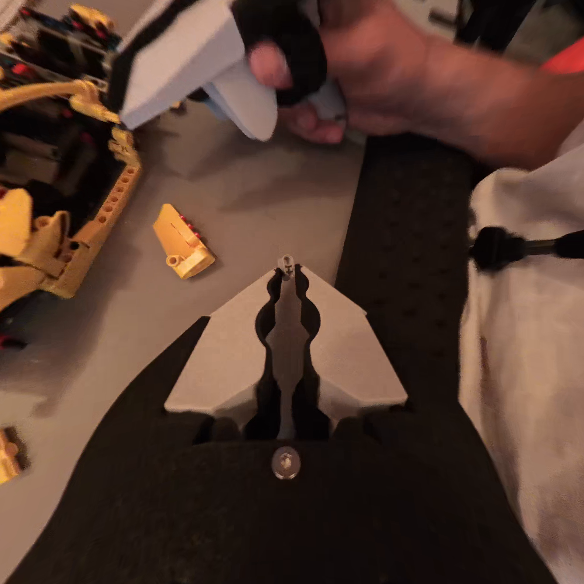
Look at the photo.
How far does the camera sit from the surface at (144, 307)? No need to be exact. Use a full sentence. Seen from the camera, the surface at (144, 307) lies at a depth of 15 cm.
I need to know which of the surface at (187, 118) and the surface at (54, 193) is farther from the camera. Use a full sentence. Comparing the surface at (54, 193) and the surface at (187, 118), the more distant object is the surface at (187, 118).
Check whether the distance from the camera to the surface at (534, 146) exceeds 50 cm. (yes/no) no
